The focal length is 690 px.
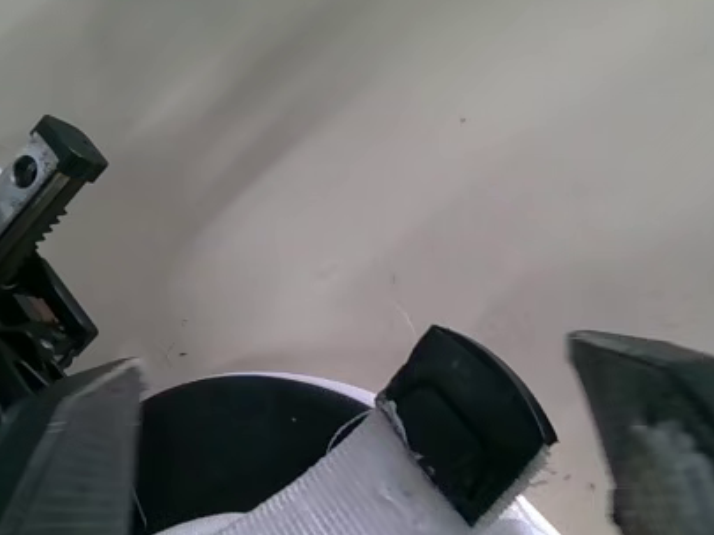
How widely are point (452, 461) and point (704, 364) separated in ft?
0.150

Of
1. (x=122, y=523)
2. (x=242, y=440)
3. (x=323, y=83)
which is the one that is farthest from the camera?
(x=323, y=83)

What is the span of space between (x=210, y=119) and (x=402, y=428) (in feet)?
0.450

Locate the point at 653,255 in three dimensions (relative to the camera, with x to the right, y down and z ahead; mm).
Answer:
(61, -2, 146)

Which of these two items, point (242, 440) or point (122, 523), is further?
point (242, 440)

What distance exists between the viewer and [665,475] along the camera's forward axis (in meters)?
0.077

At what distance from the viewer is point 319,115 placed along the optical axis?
199 millimetres

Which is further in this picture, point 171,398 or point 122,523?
point 171,398

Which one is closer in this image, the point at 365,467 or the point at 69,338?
the point at 365,467

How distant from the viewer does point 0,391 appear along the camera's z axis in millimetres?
138

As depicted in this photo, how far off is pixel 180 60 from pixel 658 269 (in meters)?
0.165

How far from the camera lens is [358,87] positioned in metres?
0.197

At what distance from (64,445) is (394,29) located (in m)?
0.160

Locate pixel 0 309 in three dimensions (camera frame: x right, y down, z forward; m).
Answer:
(-0.080, 0.009, 0.149)

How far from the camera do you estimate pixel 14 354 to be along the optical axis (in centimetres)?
14.6

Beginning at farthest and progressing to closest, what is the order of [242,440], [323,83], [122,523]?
[323,83] → [242,440] → [122,523]

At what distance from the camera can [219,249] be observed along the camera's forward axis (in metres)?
0.195

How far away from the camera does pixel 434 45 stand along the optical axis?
192mm

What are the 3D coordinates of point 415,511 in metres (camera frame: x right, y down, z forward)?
(0.009, 0.040, 0.111)

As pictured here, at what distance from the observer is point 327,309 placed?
173 millimetres

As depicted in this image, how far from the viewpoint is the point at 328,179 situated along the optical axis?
18.9cm

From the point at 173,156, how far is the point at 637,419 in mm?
169

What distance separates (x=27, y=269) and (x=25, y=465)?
0.350 ft
